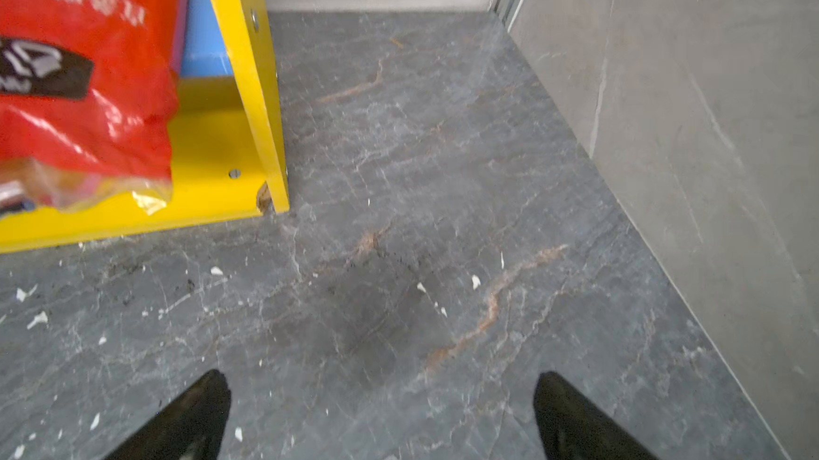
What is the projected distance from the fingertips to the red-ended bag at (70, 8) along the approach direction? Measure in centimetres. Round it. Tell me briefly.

Close to 7 cm.

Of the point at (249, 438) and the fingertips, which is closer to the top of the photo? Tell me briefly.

The fingertips are closer to the top edge than the point at (249, 438).

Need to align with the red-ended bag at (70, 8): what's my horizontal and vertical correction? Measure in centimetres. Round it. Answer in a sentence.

Move 11 cm left and 10 cm up.

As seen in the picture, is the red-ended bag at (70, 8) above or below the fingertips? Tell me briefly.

The red-ended bag at (70, 8) appears above the fingertips in the picture.

